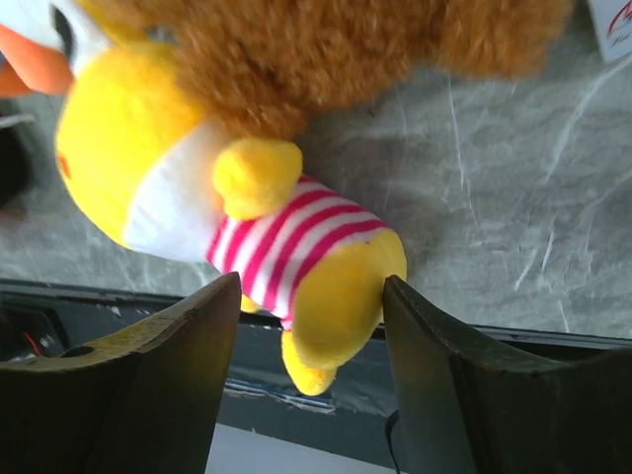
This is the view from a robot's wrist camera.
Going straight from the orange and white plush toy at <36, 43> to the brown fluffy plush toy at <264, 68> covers 18.6 cm.
